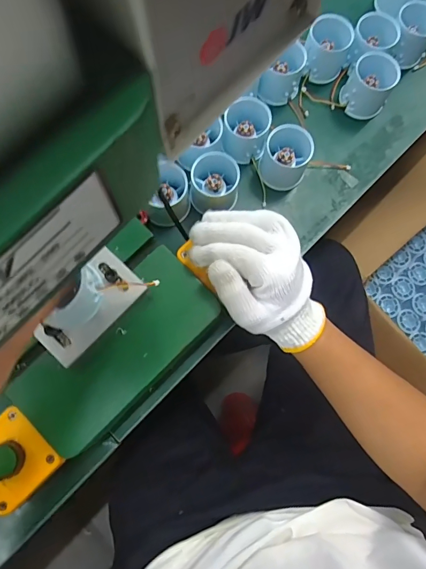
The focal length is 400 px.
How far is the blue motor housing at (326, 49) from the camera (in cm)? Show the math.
Endpoints: (337, 14), (314, 84)
Actual size: about 8.9 cm
Size in pixels = sqrt((337 - 314)^2 + (84 - 14)^2) = 74 px
Distance = focal length * actual size / size in pixels = 400 * 8.9 / 74 = 48.1 cm
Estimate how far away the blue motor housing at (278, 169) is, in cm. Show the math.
Endpoints: (299, 125), (271, 189)
Actual size: about 7.8 cm
Size in pixels = sqrt((299 - 271)^2 + (189 - 125)^2) = 70 px
Distance = focal length * actual size / size in pixels = 400 * 7.8 / 70 = 44.6 cm
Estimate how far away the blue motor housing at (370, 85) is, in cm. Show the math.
Endpoints: (388, 54), (348, 116)
Actual size: about 8.9 cm
Size in pixels = sqrt((388 - 348)^2 + (116 - 54)^2) = 74 px
Distance = focal length * actual size / size in pixels = 400 * 8.9 / 74 = 48.1 cm
